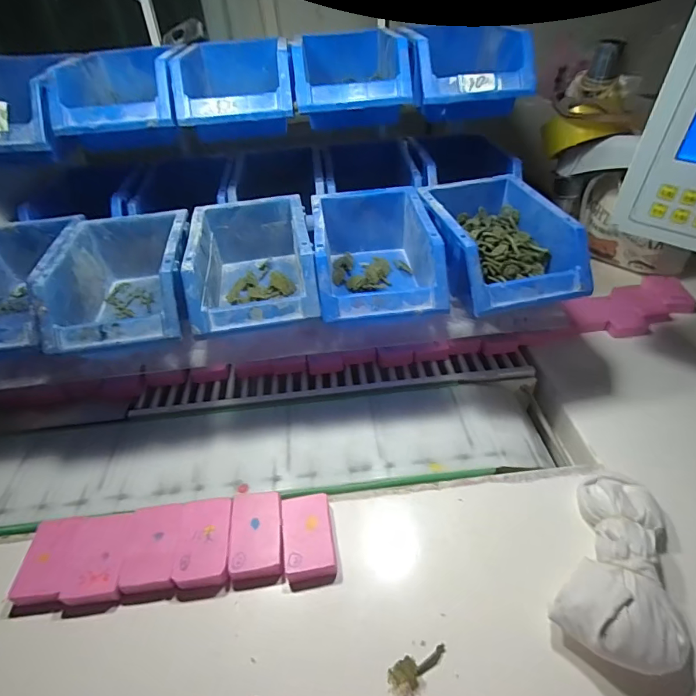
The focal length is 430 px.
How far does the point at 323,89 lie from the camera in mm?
462

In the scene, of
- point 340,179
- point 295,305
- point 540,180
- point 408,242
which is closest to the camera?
point 295,305

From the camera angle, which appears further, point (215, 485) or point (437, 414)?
point (437, 414)

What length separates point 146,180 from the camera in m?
0.580

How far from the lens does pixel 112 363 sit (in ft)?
1.402

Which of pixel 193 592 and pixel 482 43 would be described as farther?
pixel 482 43

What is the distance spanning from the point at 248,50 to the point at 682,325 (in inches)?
26.60

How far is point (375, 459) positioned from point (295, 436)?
92 millimetres

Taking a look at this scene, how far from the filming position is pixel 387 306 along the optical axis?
0.411 m

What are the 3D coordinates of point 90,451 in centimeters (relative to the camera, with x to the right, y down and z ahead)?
(-28.0, 11.2, 47.2)

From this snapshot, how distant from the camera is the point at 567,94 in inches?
22.77

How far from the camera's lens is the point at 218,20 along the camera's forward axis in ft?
2.566

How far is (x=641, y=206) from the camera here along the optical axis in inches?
16.28

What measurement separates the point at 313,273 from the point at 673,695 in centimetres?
42.0

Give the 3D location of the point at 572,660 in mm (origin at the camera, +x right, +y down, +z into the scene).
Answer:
(166, 231, 320)

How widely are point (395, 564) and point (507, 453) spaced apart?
162mm

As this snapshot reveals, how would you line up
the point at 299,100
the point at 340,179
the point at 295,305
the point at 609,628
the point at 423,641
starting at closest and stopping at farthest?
the point at 609,628 < the point at 423,641 < the point at 295,305 < the point at 299,100 < the point at 340,179

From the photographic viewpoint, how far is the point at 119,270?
53.5 centimetres

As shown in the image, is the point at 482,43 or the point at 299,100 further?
the point at 482,43

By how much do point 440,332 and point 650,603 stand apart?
26.6 centimetres

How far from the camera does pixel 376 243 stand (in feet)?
1.780

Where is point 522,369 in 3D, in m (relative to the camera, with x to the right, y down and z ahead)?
(0.216, 0.027, 0.536)

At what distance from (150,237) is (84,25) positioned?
674mm
